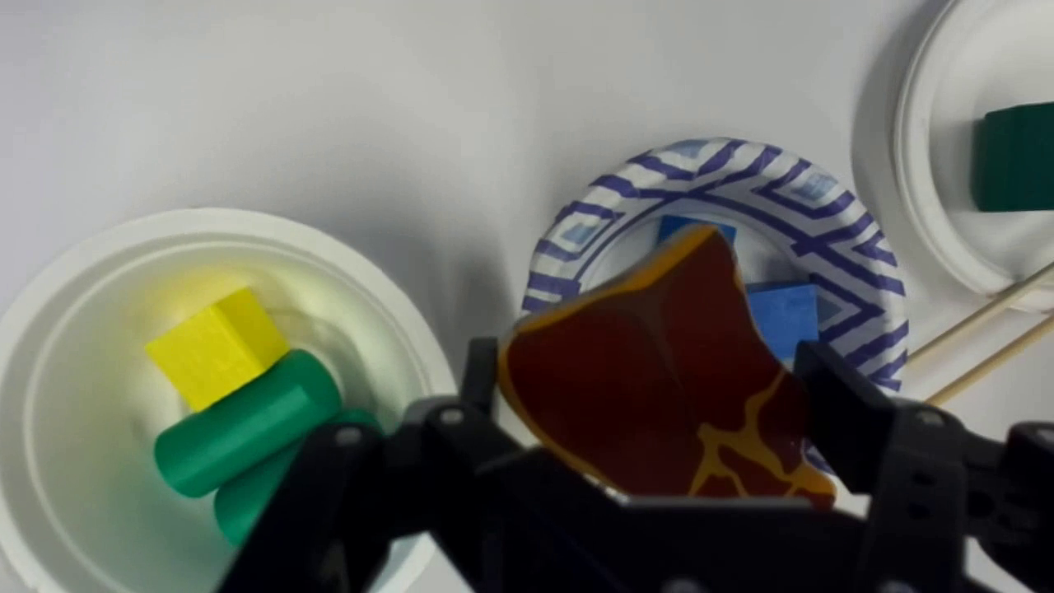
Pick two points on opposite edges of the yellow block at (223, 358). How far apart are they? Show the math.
True size: about 2.9 cm
Edges: (195, 313), (241, 386)
Size in the image = sqrt((241 - 195)^2 + (386 - 313)^2) = 86 px
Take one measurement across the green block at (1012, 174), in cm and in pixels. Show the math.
True size: about 4.2 cm
Edges: (1012, 107), (1012, 211)
Size in the image = 211 - 107 = 104 px
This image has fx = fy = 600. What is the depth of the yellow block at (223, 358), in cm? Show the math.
Distance = focal length * true size / size in the image = 600 * 2.9 / 86 = 20.2 cm
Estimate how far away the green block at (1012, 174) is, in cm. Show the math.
Distance = focal length * true size / size in the image = 600 * 4.2 / 104 = 24.2 cm
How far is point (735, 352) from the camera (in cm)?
15.5
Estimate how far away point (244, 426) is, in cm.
22.1
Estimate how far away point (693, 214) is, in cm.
25.0
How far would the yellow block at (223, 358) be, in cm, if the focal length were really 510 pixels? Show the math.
Distance = focal length * true size / size in the image = 510 * 2.9 / 86 = 17.2 cm
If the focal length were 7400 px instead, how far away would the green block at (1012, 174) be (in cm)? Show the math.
Distance = focal length * true size / size in the image = 7400 * 4.2 / 104 = 298.8 cm
